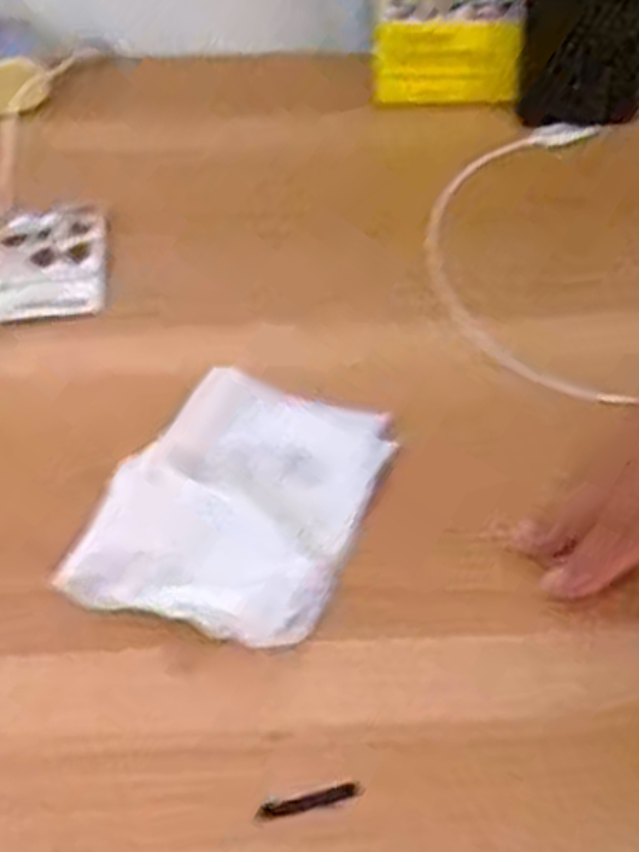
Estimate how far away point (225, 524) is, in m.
0.46
